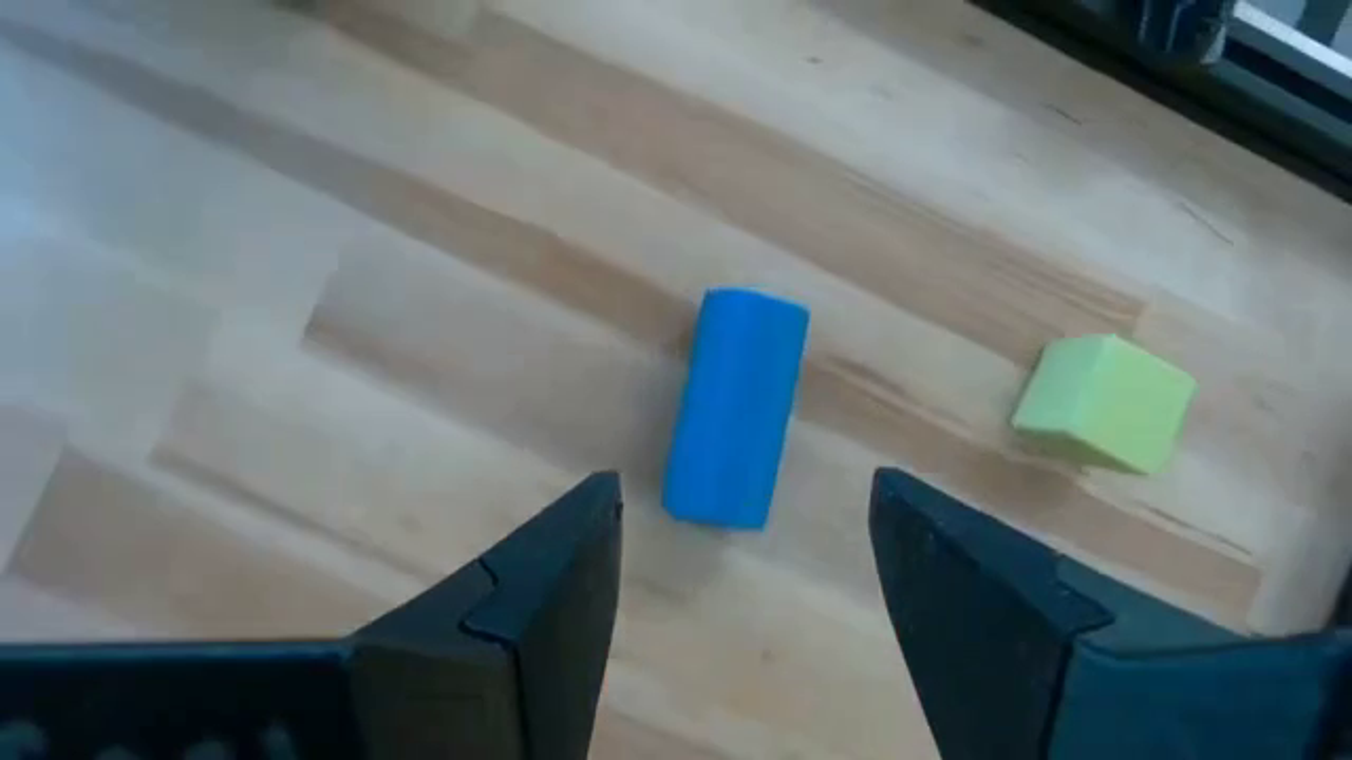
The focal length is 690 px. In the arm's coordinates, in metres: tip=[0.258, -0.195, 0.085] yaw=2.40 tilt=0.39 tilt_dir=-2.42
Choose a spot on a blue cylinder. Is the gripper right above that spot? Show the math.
Blue cylinder: at (725, 454)
Spot straight below the gripper: (720, 461)
Error right in the image ≈ 0.001 m
Error up in the image ≈ 0.001 m
Image right, in the arm's axes = (cos(yaw), sin(yaw)) = (cos(2.40), sin(2.40)) = (-0.737, 0.675)
Image up, in the arm's axes = (-sin(yaw), cos(yaw)) = (-0.675, -0.737)
Move = error right · image right + error up · image up = 0.001 · (-0.737, 0.675) + 0.001 · (-0.675, -0.737) = (-0.001, 0.000) m
New position = tip + move = (0.258, -0.195) + (-0.001, 0.000) = (0.257, -0.195) m
Length of the move = √((-0.001)² + 0.000²) = 0.001 m
Lined up (within 0.02 m)? 0.001 < 0.02, so yes
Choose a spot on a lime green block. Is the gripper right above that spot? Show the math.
Lime green block: at (1101, 410)
Spot straight below the gripper: (720, 461)
Error right in the image ≈ 0.105 m
Error up in the image ≈ 0.013 m
Image right, in the arm's axes = (cos(yaw), sin(yaw)) = (cos(2.40), sin(2.40)) = (-0.737, 0.675)
Image up, in the arm's axes = (-sin(yaw), cos(yaw)) = (-0.675, -0.737)
Move = error right · image right + error up · image up = 0.105 · (-0.737, 0.675) + 0.013 · (-0.675, -0.737) = (-0.086, 0.061) m
New position = tip + move = (0.258, -0.195) + (-0.086, 0.061) = (0.172, -0.134) m
Length of the move = √((-0.086)² + 0.061²) = 0.105 m
Lined up (within 0.02 m)? 0.105 ≥ 0.02, so no
